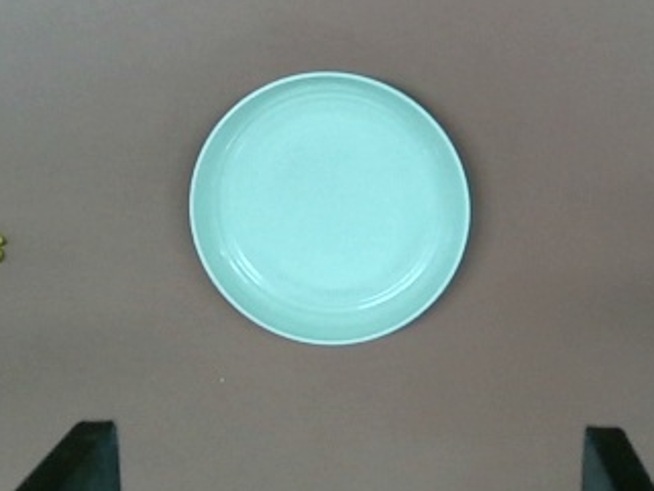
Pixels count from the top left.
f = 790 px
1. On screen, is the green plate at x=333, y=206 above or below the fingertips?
The green plate at x=333, y=206 appears above the fingertips in the picture.
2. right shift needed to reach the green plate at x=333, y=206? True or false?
false
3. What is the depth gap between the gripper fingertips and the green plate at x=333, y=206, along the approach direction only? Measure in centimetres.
The green plate at x=333, y=206 is 41.5 cm ahead.
